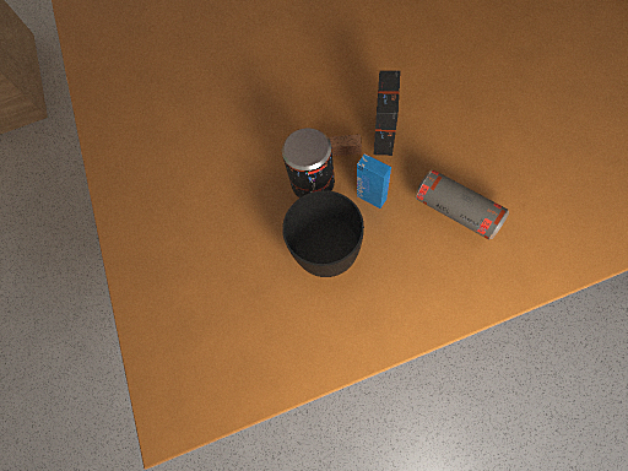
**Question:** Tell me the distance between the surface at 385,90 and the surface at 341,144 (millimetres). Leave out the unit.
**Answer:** 117

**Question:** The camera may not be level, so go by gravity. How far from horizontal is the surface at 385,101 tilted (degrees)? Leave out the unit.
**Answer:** 0

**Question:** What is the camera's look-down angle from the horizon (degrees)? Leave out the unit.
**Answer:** 68

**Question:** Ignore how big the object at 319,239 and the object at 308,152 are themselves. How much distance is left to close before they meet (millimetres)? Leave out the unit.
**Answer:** 22

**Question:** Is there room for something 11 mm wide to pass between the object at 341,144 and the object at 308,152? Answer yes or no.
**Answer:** yes

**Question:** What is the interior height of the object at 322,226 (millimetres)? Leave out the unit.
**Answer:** 77

